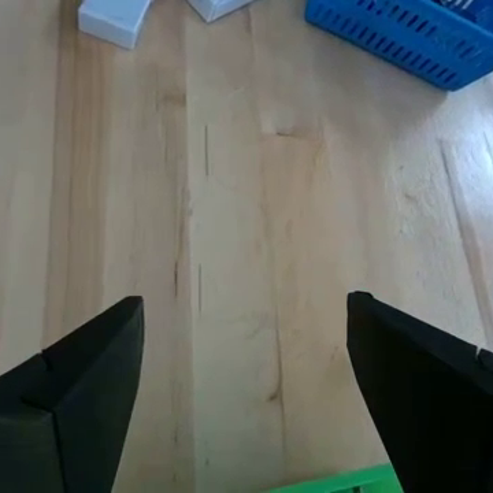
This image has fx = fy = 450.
[request] What is the Euclidean distance from the gripper fingertips to the blue tray at (427, 33)?
[reply] 27.2 cm
